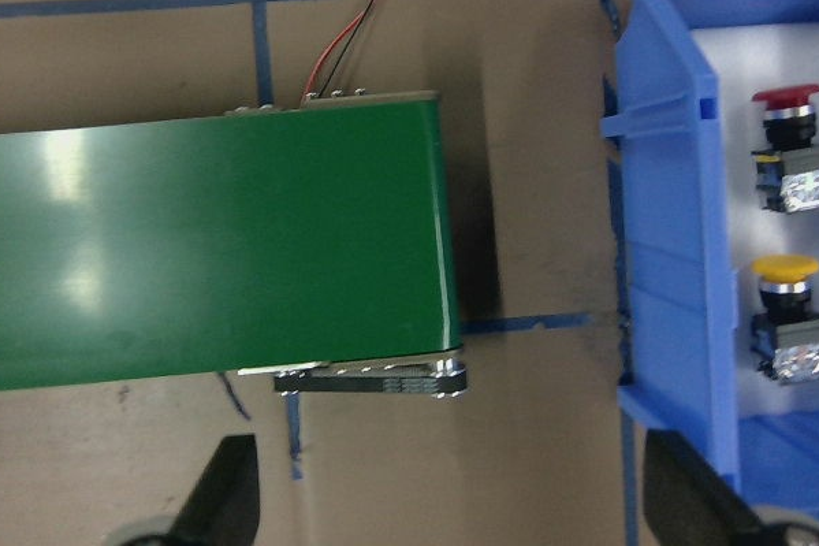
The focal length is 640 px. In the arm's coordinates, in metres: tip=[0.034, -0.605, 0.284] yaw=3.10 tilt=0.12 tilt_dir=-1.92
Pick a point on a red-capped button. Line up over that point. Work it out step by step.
Red-capped button: at (797, 95)
Where the gripper would land: (410, 315)
Error right in the picture: about 0.239 m
Error up in the picture: about 0.127 m
Picture right, in the arm's axes = (cos(yaw), sin(yaw)) = (cos(3.10), sin(3.10)) = (-0.999, 0.042)
Picture up, in the arm's axes = (-sin(yaw), cos(yaw)) = (-0.042, -0.999)
Move = error right * picture right + error up * picture up = 0.239 * (-0.999, 0.042) + 0.127 * (-0.042, -0.999) = (-0.244, -0.117) m
Target = tip + move = (0.034, -0.605) + (-0.244, -0.117) = (-0.210, -0.722) m
Distance to move = sqrt((-0.244)^2 + (-0.117)^2) = 0.271 m
Lined up already (within 0.02 m)? 0.271 >= 0.02, so no
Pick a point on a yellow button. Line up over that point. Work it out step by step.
Yellow button: at (778, 268)
Where the gripper would land: (410, 315)
Error right in the picture: about 0.230 m
Error up in the picture: about 0.022 m
Picture right, in the arm's axes = (cos(yaw), sin(yaw)) = (cos(3.10), sin(3.10)) = (-0.999, 0.042)
Picture up, in the arm's axes = (-sin(yaw), cos(yaw)) = (-0.042, -0.999)
Move = error right * picture right + error up * picture up = 0.230 * (-0.999, 0.042) + 0.022 * (-0.042, -0.999) = (-0.231, -0.012) m
Target = tip + move = (0.034, -0.605) + (-0.231, -0.012) = (-0.197, -0.617) m
Distance to move = sqrt((-0.231)^2 + (-0.012)^2) = 0.231 m
Lined up already (within 0.02 m)? 0.231 >= 0.02, so no
